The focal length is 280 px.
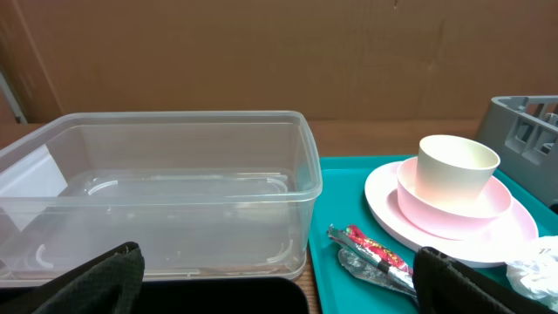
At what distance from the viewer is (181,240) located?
25.7 cm

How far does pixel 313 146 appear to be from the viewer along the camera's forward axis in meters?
0.290

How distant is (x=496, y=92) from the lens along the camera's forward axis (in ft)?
1.966

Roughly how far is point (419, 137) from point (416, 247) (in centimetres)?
32.0

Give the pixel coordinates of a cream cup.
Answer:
(458, 164)

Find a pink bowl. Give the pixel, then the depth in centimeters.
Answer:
(446, 222), 28.9 centimeters

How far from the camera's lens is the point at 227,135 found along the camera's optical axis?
15.07 inches

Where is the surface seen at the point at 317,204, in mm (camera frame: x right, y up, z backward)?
(49, -61, -368)

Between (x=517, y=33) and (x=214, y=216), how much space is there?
664 millimetres

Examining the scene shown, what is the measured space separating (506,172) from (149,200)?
470 mm

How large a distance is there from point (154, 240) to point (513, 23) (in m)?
0.706

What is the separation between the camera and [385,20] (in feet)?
1.707

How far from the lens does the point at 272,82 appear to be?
0.574 meters

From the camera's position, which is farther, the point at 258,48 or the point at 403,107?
the point at 403,107

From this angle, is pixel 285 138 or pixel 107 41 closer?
pixel 285 138

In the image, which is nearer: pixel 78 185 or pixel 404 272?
pixel 404 272

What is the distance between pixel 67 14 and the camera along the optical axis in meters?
0.510

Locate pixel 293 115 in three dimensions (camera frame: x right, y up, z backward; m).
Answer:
(0.017, 0.054, -0.360)

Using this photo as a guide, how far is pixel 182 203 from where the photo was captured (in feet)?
0.730

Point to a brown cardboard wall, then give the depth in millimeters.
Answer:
[261, 52], 544 millimeters
